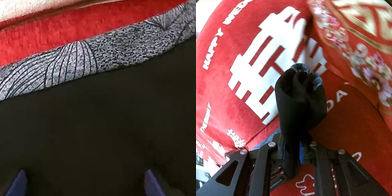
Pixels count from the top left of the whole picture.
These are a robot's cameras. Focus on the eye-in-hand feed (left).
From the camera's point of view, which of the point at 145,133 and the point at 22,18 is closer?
the point at 145,133

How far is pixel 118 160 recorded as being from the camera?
0.114 meters

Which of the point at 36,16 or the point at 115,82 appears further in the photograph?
the point at 36,16

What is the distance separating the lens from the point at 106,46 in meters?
0.147

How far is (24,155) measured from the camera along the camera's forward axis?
0.115 meters

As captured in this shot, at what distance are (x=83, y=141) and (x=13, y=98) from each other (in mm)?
57

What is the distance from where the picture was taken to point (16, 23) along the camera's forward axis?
0.621 ft

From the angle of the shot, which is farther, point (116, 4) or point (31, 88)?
point (116, 4)

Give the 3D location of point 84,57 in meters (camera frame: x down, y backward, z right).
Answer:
(-0.028, -0.142, -0.009)

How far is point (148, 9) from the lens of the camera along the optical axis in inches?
8.32

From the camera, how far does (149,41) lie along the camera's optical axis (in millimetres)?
151

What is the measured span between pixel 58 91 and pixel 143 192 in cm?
8.3

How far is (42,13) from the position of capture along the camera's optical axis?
19.7 cm

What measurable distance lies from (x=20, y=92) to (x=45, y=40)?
6.8 cm

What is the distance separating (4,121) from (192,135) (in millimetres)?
122

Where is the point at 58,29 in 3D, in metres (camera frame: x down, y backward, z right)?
(-0.067, -0.189, -0.038)

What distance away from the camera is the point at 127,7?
210 millimetres
